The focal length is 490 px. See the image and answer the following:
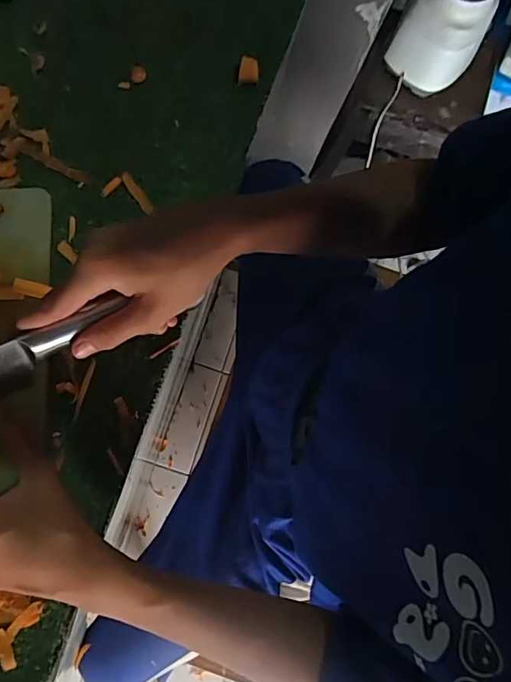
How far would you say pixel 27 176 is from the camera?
380 mm

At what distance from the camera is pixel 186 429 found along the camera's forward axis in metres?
1.349

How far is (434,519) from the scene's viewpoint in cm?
35.1

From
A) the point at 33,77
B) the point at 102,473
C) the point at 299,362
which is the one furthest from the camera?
the point at 299,362

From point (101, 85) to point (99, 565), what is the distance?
38.3 centimetres

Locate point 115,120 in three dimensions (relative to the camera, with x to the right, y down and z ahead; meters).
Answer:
(-0.121, -0.176, 0.417)

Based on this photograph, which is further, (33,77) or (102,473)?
(33,77)

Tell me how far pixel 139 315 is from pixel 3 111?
0.236 meters

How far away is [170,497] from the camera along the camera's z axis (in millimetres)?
1305

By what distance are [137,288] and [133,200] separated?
0.130 metres

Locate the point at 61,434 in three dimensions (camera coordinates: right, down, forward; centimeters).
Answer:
(-14.3, 7.0, 33.1)

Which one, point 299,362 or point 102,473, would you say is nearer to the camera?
point 102,473

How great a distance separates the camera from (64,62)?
428mm

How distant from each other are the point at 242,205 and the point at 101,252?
9.3 centimetres

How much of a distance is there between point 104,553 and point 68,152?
309 mm

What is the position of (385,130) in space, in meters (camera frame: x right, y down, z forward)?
(0.262, -0.448, 1.228)

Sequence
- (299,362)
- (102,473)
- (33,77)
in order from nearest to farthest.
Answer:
(102,473) → (33,77) → (299,362)

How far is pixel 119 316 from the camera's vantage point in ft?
0.995

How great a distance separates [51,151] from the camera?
1.298 ft

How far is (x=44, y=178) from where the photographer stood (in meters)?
0.382

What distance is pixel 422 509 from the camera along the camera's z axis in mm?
355

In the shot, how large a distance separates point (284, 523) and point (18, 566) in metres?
0.310
